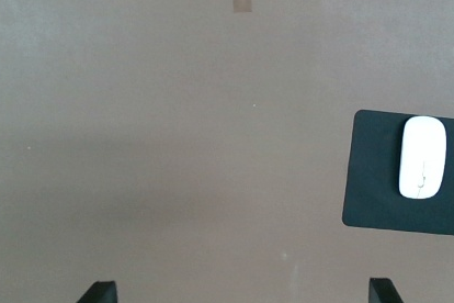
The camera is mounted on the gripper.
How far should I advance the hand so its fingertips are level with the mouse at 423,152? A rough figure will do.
About 39 centimetres along the axis.
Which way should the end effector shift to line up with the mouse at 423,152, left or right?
Looks like right.
